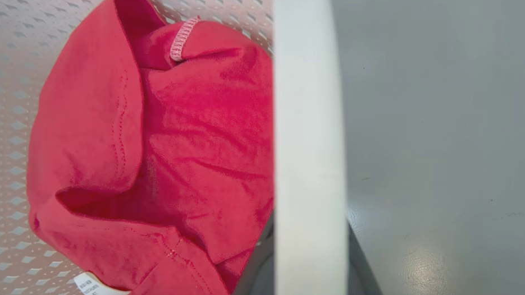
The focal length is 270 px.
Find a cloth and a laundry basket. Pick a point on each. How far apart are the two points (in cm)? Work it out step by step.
Cloth: pixel (149, 171), depth ≈ 14.9 cm
Laundry basket: pixel (14, 263), depth ≈ 19.4 cm
Difference in the image plane ≈ 15.0 cm
Depth difference = 19.4 − 14.9 = 4.5 cm
Distance = √(difference in the image plane² + depth difference²) = √(15.0² + 4.5²) = 15.7 cm
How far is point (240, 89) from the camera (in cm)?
14.6
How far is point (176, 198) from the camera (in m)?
0.157
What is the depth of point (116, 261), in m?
0.148
